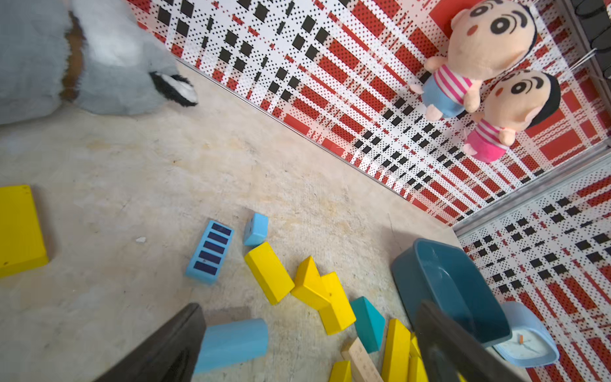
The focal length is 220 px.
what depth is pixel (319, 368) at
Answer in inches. about 9.5 inches
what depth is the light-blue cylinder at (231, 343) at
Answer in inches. about 7.2 inches
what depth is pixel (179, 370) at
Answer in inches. about 3.3 inches
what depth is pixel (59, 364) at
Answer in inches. about 5.8 inches
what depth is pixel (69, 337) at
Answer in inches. about 6.1 inches
